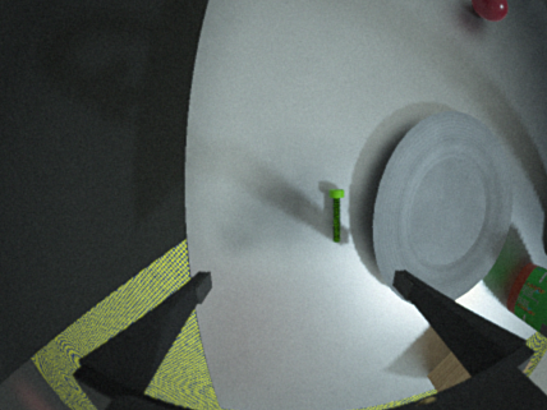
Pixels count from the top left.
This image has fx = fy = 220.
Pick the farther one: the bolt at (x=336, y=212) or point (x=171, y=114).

point (x=171, y=114)

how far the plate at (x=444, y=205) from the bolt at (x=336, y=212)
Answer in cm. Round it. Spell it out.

eight centimetres

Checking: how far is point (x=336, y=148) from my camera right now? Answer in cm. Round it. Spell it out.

thirteen centimetres

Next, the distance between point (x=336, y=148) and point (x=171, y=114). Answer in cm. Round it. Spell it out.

sixty-nine centimetres

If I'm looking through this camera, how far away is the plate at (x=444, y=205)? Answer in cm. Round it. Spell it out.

thirteen centimetres

